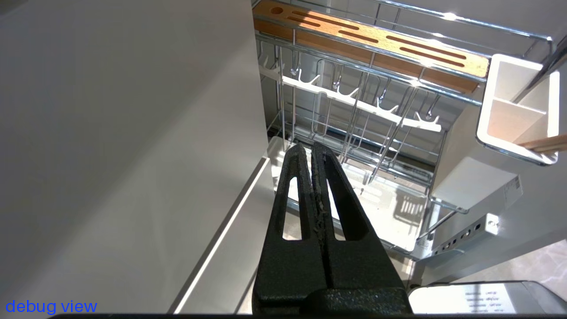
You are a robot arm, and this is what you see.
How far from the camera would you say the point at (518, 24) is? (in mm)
481 mm
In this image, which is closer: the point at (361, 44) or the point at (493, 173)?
The point at (493, 173)
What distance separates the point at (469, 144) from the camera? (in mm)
370 mm
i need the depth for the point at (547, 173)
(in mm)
383 mm
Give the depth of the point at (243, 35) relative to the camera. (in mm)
271 mm
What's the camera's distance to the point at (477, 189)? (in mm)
398 mm
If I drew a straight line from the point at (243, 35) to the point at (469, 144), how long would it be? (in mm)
316 mm
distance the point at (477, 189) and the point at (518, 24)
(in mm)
318 mm
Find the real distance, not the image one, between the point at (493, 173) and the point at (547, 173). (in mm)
95 mm
